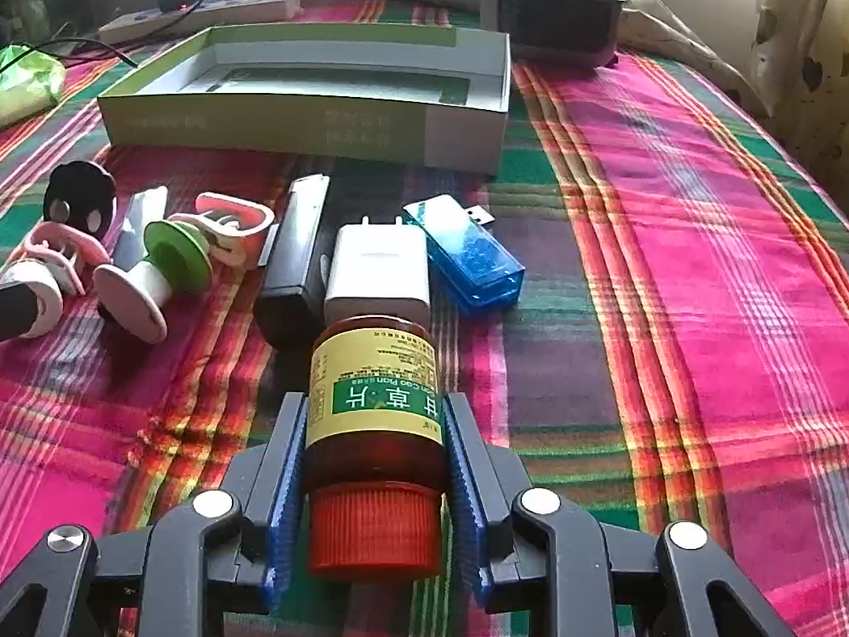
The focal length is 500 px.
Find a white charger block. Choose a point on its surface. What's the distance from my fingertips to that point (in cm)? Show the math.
Where the fingertips would meet: pixel (374, 420), depth ≈ 12.9 cm
White charger block: pixel (380, 263), depth ≈ 16.1 cm
Ahead = object depth − fingertip depth = 16.1 − 12.9 = 3.2 cm
Right of the fingertips ≈ 0.2 cm
Down from the fingertips ≈ -4.3 cm
Straight-line distance = √(ahead² + right² + down²) = √(3.2² + 0.2² + (-4.3)²) = 5.4 cm
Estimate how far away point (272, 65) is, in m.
0.357
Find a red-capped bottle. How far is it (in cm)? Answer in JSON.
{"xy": [375, 475], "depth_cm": 9.0}
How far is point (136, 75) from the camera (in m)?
0.289
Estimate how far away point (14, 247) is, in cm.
21.2
